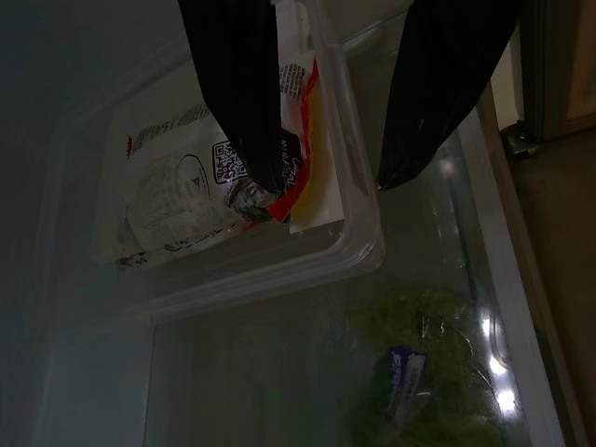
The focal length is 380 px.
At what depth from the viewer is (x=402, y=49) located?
78 mm

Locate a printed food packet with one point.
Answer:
[200, 190]

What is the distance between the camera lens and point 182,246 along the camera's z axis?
0.206m

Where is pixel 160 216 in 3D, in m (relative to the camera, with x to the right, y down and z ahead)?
(-0.073, -0.001, 0.199)

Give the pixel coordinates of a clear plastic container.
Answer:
(358, 247)

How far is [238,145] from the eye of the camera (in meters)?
0.087

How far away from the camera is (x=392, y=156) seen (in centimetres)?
9.2

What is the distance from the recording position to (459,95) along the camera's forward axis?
7.4 cm

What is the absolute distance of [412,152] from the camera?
0.087 metres

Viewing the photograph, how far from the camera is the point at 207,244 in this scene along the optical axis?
0.681 ft

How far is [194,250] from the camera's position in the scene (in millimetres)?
211

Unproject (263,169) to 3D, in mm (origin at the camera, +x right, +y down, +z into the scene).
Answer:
(-9, -12, 93)
